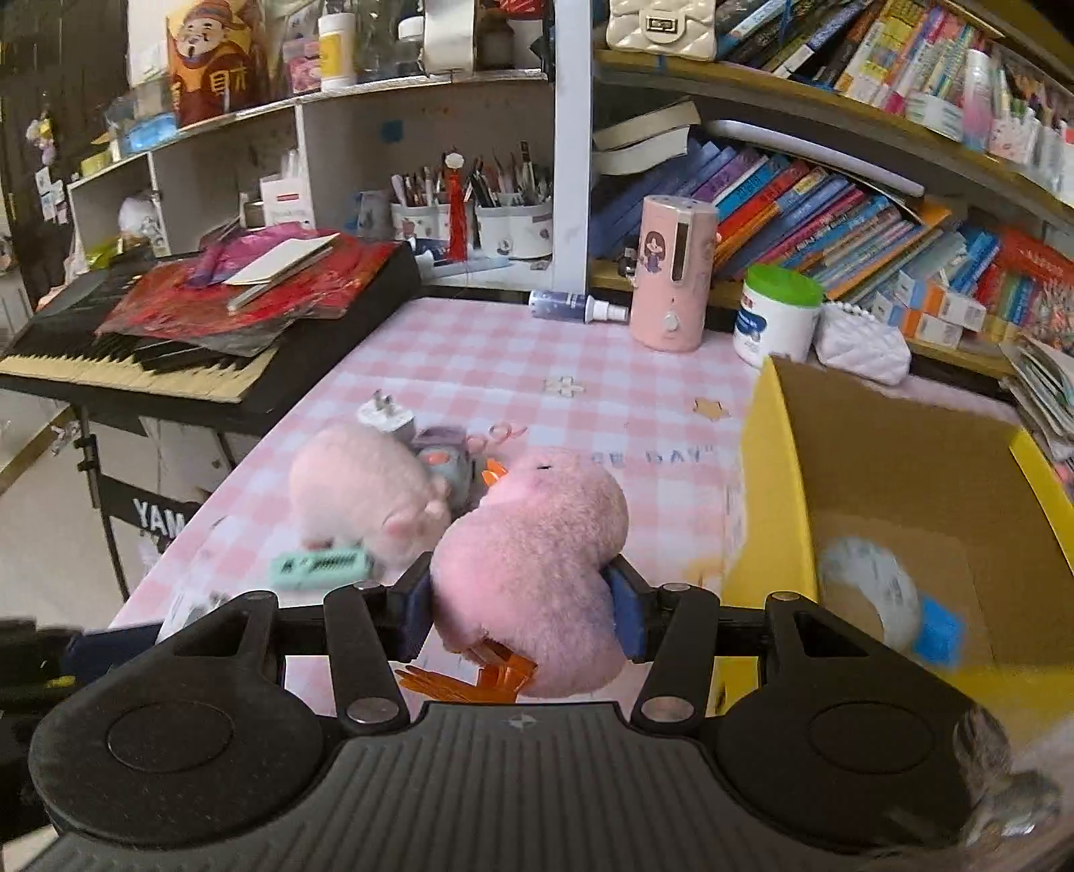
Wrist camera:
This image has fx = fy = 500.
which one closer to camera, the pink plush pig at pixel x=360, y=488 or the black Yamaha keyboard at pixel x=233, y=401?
pink plush pig
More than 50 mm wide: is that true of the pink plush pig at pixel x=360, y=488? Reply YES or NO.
YES
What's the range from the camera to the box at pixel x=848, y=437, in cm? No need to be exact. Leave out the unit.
30
